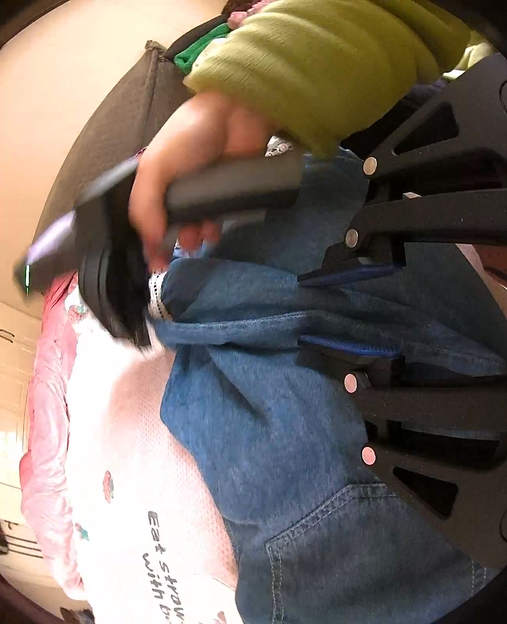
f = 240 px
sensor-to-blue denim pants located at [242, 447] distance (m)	0.120
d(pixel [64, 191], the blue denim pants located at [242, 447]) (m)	1.901
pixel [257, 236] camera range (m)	0.167
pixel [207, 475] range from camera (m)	0.126
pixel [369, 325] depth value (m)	0.107
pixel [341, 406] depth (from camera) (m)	0.100
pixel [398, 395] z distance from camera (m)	0.053
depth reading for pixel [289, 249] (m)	0.150
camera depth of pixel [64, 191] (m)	1.157
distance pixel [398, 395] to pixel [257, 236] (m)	0.142
